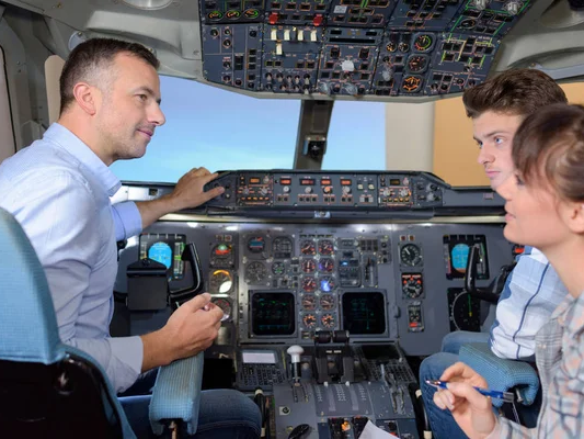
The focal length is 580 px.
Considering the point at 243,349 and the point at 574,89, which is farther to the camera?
the point at 574,89

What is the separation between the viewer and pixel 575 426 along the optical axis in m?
0.99

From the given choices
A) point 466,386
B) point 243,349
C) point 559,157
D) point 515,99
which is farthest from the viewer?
point 243,349

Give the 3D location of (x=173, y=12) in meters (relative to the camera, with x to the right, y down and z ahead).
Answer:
(-0.60, -1.04, 2.94)

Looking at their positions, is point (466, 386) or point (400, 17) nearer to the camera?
point (466, 386)

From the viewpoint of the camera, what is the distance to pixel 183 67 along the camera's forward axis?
129 inches

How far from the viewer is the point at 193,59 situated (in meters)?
3.22

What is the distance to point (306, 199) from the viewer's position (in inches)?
140

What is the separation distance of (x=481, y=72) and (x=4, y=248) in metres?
3.18

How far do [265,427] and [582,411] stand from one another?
1970mm

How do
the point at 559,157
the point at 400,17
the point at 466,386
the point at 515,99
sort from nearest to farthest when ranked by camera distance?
the point at 559,157
the point at 466,386
the point at 515,99
the point at 400,17

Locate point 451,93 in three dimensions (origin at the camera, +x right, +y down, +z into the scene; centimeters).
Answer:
(100, -78, 362)

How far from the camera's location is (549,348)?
47.6 inches

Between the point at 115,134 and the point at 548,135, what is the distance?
1.30 meters

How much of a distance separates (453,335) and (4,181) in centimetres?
180

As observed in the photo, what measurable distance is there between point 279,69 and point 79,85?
1640 millimetres

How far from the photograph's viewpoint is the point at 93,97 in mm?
1833

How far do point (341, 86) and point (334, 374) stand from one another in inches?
64.9

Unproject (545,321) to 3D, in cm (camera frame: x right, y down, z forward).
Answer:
(68, 27, 155)

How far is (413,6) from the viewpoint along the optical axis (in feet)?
9.39

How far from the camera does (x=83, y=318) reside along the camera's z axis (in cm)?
158

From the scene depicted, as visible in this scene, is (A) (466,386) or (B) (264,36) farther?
(B) (264,36)

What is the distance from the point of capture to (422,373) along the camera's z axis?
6.73ft
